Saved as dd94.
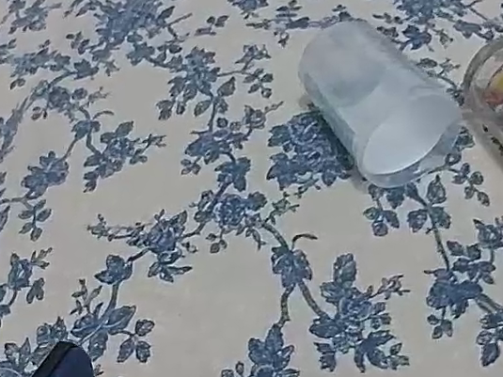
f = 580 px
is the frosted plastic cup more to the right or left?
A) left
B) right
B)
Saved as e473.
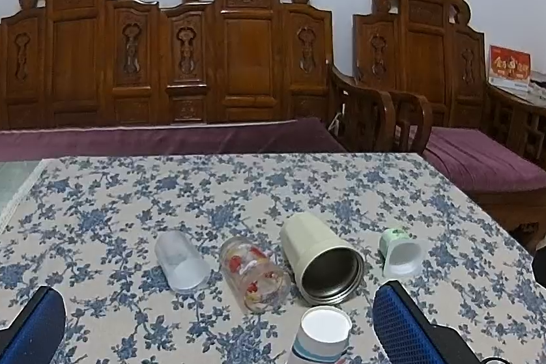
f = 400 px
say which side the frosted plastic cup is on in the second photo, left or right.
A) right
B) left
B)
